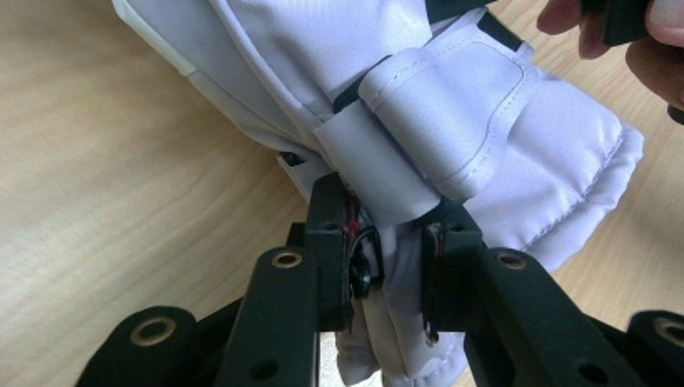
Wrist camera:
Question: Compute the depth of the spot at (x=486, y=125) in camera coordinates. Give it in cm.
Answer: About 8.2 cm from the camera.

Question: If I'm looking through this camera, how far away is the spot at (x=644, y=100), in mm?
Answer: 286 mm.

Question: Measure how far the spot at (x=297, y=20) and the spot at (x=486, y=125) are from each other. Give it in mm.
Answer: About 49 mm, straight-line.

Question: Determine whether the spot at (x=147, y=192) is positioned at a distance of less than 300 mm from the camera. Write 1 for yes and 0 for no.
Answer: 1

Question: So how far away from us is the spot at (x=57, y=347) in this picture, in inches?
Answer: That's 4.7 in.

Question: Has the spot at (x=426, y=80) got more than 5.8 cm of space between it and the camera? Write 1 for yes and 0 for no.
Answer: 1

